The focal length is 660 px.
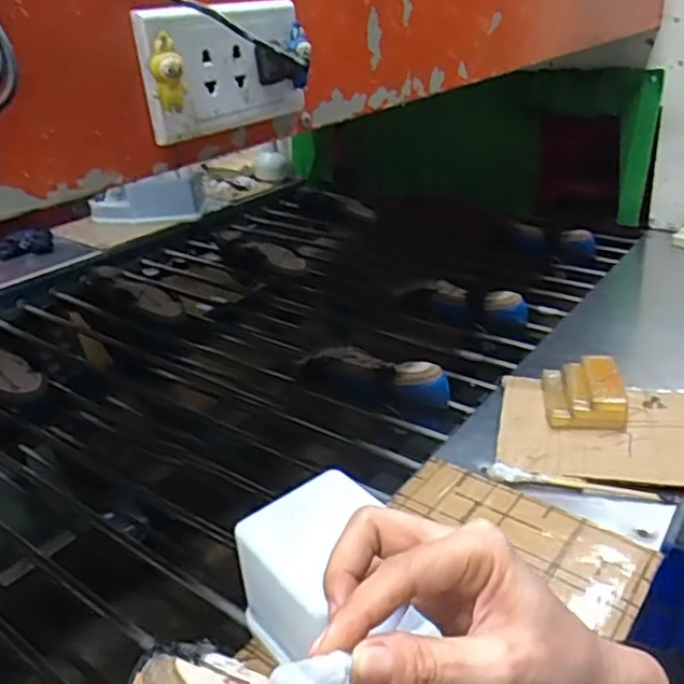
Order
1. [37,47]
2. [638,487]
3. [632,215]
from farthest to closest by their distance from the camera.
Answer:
1. [632,215]
2. [638,487]
3. [37,47]

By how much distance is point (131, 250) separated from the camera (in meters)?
1.497

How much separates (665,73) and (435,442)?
0.861 meters

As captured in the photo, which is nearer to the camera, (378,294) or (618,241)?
(378,294)

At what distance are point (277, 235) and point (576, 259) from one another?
709mm

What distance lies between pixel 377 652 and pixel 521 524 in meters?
0.406

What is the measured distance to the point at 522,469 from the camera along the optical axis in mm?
666

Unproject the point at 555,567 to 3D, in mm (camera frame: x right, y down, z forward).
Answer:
(182, 191, 561)

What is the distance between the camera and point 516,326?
102.8 centimetres

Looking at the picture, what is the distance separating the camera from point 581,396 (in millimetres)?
719

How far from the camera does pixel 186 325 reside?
114.7cm

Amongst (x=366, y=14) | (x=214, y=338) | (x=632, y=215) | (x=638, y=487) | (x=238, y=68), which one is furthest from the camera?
(x=632, y=215)

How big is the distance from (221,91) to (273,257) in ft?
3.134

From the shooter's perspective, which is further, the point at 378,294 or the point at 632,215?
the point at 632,215

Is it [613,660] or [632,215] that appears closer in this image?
[613,660]

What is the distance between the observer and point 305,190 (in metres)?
1.814

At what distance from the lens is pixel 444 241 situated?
54.68 inches

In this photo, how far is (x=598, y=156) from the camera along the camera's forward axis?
1470 mm

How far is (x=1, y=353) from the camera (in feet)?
3.355

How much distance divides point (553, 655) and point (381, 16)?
45.3 centimetres

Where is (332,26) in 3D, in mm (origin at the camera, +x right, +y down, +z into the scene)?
(-7, -229, 468)

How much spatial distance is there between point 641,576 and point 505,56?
0.514 metres

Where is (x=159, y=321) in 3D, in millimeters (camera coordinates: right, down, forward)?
(-306, -37, 1138)
